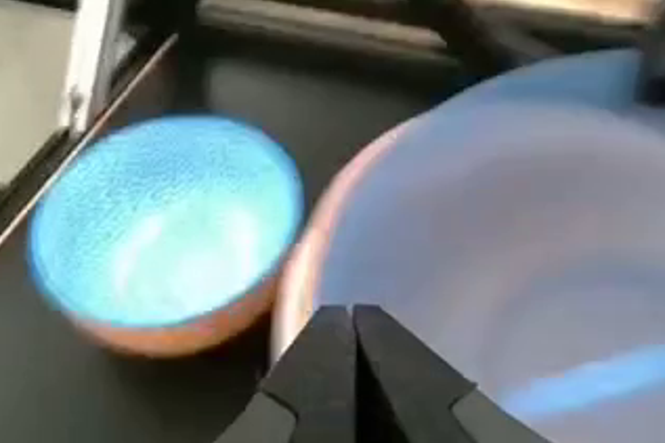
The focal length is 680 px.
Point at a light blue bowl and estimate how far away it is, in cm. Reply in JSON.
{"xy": [168, 240], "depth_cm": 34.7}
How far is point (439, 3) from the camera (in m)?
0.369
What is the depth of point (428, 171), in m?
0.200
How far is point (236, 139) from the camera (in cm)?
33.3
